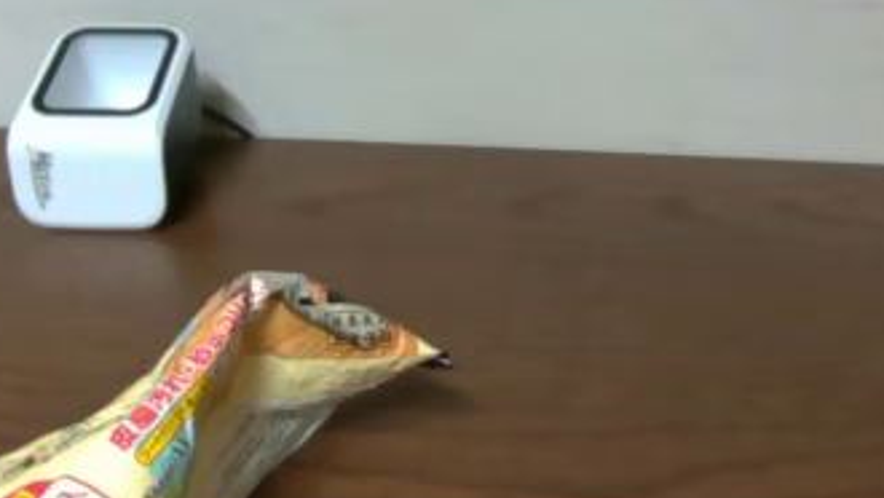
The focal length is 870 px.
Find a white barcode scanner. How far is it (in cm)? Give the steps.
Position in the image: (108, 111)
Edges: (12, 128), (196, 128)
Size in pixels = 196 - 12 = 184 px
Physical size ~ 10.1 cm
Distance = focal length * physical size / size in pixels = 870 * 10.1 / 184 = 47.8 cm
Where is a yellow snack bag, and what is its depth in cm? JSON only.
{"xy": [119, 491], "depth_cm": 23.4}
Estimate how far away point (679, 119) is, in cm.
59.3
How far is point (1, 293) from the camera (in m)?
0.441
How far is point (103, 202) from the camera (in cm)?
48.5
